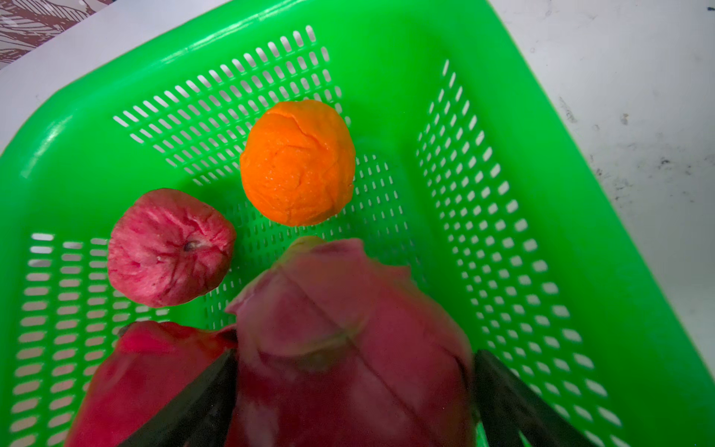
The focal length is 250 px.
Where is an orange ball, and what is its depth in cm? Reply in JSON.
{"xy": [297, 161], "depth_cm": 13.0}
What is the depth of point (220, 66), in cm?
13.6
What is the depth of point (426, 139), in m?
0.153
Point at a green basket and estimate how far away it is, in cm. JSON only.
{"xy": [580, 194], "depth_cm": 7.8}
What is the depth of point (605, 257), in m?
0.074
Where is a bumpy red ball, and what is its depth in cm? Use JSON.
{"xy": [171, 247], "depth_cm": 14.8}
